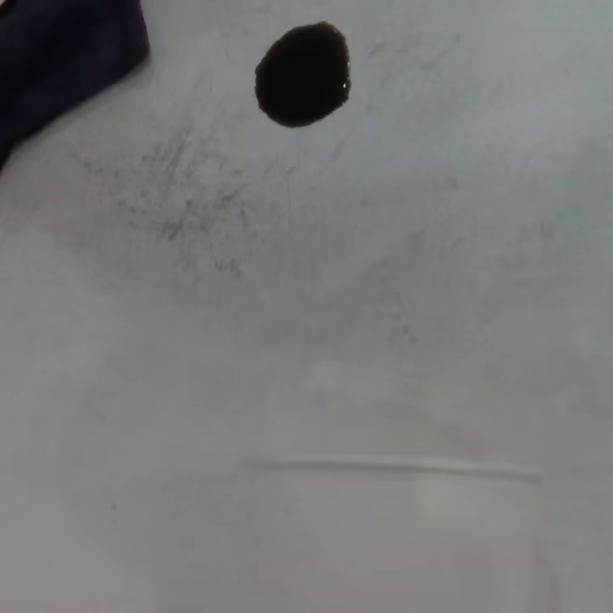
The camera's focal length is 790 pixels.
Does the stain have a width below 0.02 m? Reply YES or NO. NO
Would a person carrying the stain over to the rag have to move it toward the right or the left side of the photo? left
